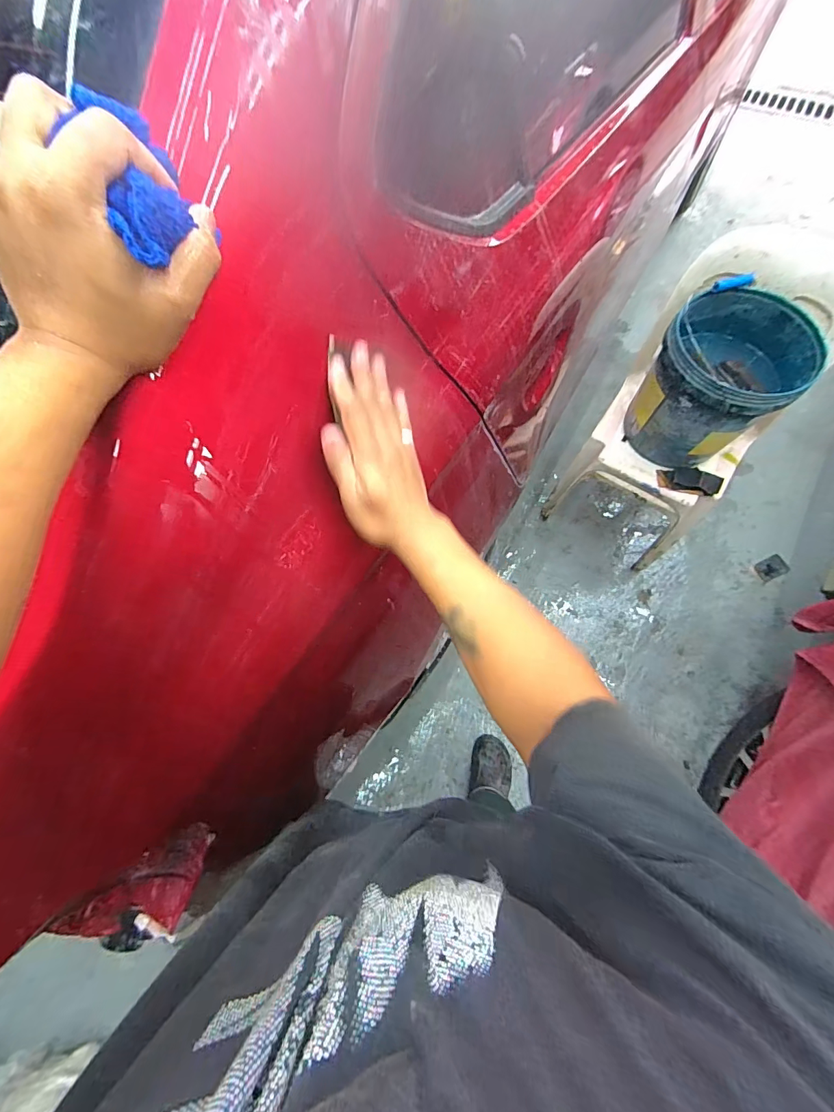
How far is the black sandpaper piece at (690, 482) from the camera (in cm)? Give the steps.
Edge pixels: (656, 473), (722, 487)
Real size ≈ 18.1 cm
Size in the image = √((722 − 656)² + (487 − 473)²) = 67 px
Focal length ≈ 420 px
Distance = focal length × real size / size in the image = 420 × 18.1 / 67 = 113.5 cm
